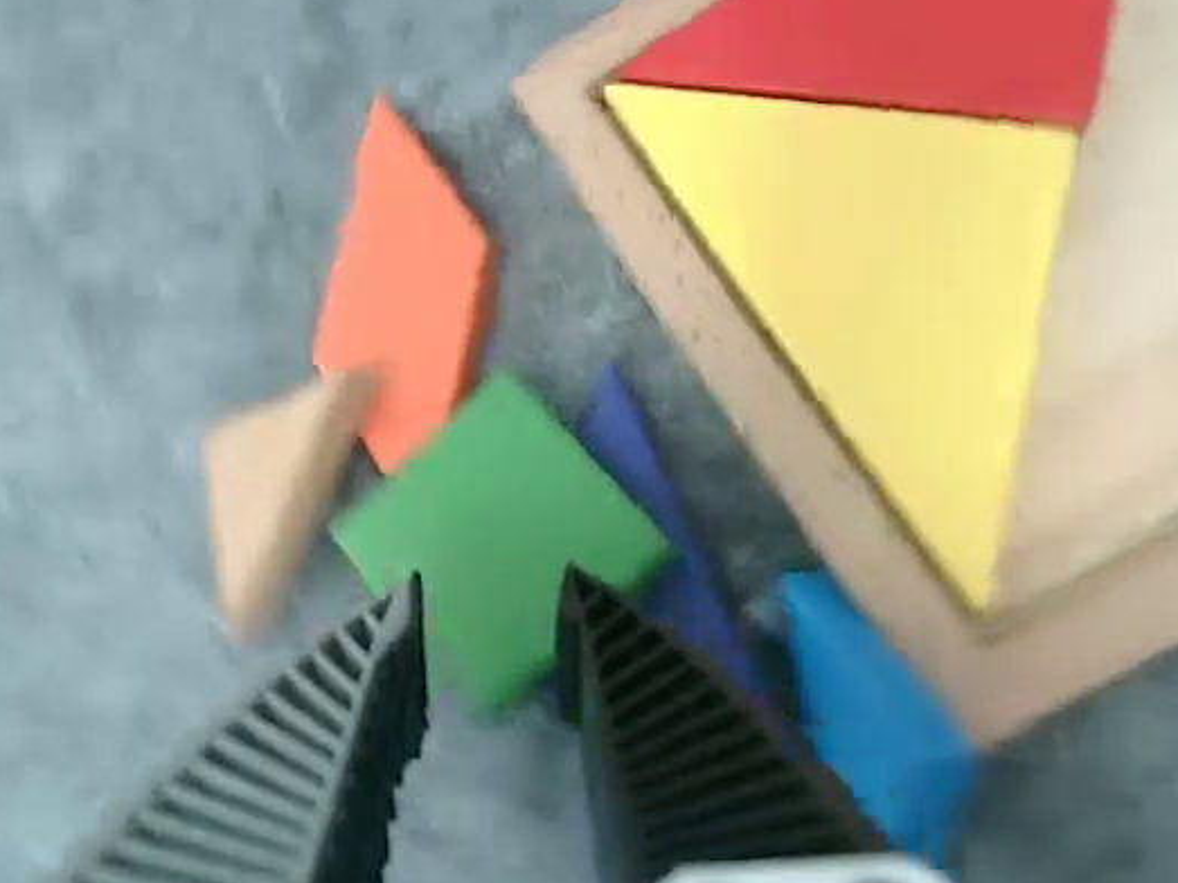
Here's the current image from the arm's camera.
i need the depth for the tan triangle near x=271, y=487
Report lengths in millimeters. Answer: Roughly 158 mm
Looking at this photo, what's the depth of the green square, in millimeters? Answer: Roughly 138 mm
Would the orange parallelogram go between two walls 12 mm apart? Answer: No
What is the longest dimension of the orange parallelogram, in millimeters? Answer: Roughly 48 mm
